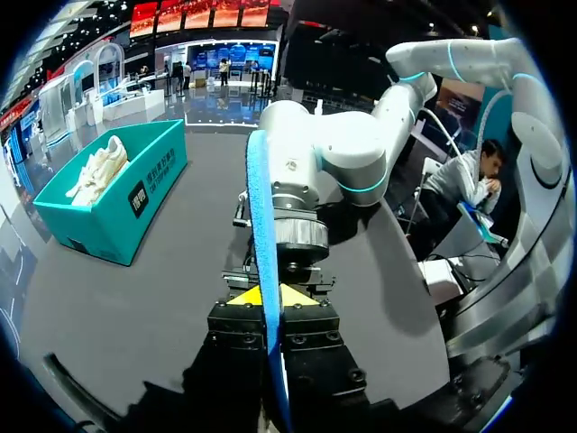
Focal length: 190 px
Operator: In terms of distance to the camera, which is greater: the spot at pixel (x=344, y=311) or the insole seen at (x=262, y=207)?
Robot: the spot at pixel (x=344, y=311)
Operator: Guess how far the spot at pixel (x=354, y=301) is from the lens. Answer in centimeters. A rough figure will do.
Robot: 29 cm
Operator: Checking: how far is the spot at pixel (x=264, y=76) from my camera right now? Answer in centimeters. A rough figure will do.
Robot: 464 cm
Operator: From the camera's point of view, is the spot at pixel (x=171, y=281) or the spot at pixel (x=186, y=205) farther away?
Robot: the spot at pixel (x=186, y=205)
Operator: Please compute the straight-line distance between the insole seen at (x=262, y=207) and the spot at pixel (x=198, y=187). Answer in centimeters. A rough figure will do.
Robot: 42 cm
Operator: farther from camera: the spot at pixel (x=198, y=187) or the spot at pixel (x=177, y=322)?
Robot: the spot at pixel (x=198, y=187)
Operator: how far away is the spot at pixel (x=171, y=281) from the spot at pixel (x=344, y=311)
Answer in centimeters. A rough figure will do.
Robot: 29 cm
